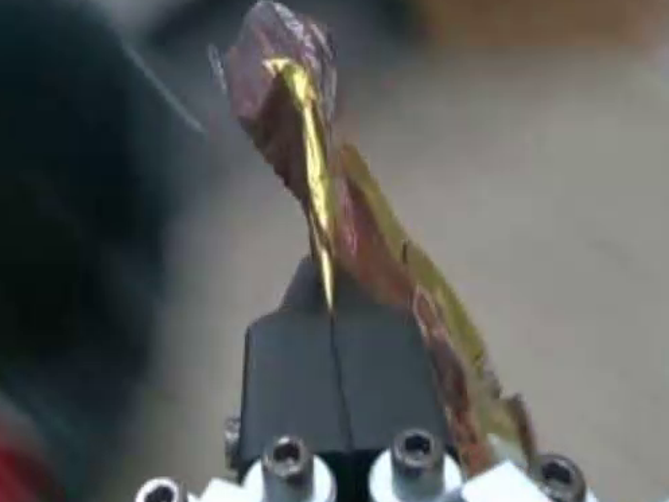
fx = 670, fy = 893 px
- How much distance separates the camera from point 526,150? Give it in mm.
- 961 millimeters
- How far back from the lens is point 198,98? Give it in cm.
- 103.1 centimeters
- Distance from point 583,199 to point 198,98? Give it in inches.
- 22.4 inches
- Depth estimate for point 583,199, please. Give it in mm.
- 818 millimeters
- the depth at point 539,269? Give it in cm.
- 73.8 centimeters
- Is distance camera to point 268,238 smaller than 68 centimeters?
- No
